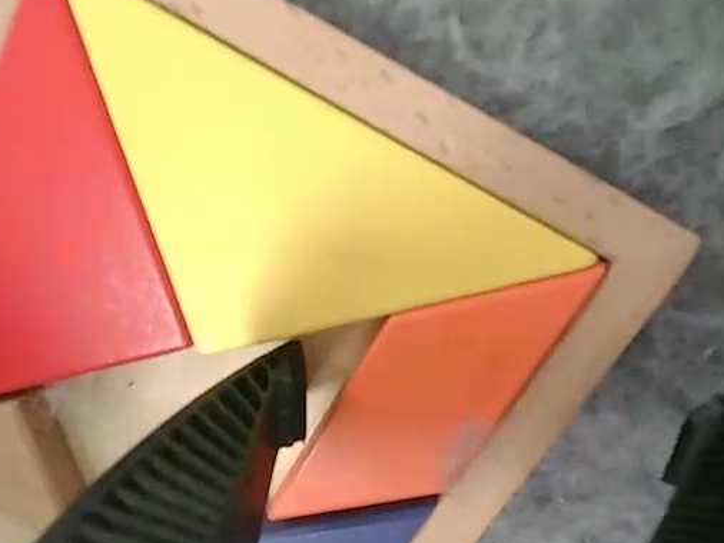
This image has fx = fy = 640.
depth from camera for the tray @ (458, 137)
I need it in cm. Answer: 9.8cm.
From where this photo was taken, how far away is the surface at (52, 207) (cm)? Answer: 10.7cm.
Please tell me the depth of the surface at (259, 447) as seen from the camera. I need it in cm. Answer: 10.2cm.
How far does the surface at (221, 513) lie from the point of view of this shot (cm)? Answer: 8.7cm.
Judging by depth only, is the surface at (356, 142) nearer to the viewer than the surface at (193, 347)? Answer: Yes.
How far do you reckon the tray @ (458, 137) is from the surface at (259, 447) (cm)? Answer: 5.7cm.
Tell me how far it is between the surface at (140, 312) and the surface at (23, 326). I need it in cm. Answer: 2.2cm.
What's the length of the vector from the surface at (221, 513) to the surface at (356, 142) (cm)? Answer: 5.7cm.
